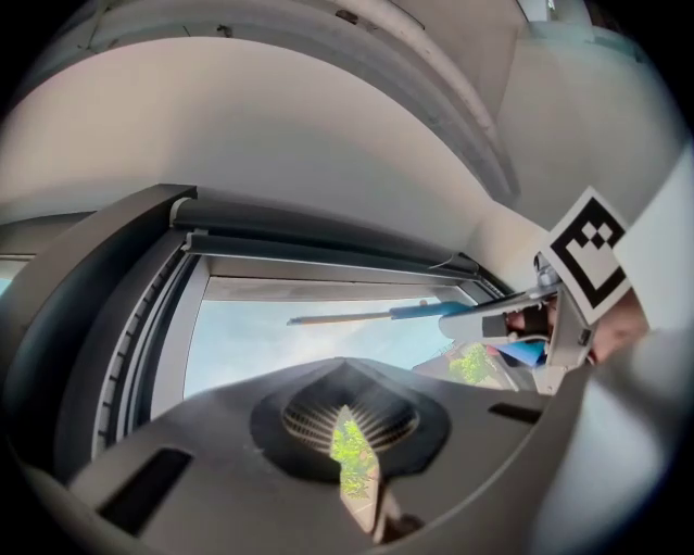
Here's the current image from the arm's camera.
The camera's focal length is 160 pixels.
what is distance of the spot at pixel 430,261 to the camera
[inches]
About 13.5 in.
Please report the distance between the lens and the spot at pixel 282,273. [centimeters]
Maybe 25.4 cm.
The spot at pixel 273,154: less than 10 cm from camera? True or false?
False
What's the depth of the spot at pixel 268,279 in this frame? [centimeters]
It's about 25.0 cm away.
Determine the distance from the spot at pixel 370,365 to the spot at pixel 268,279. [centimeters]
Just about 21.8 cm.
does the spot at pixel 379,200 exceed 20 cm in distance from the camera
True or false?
True
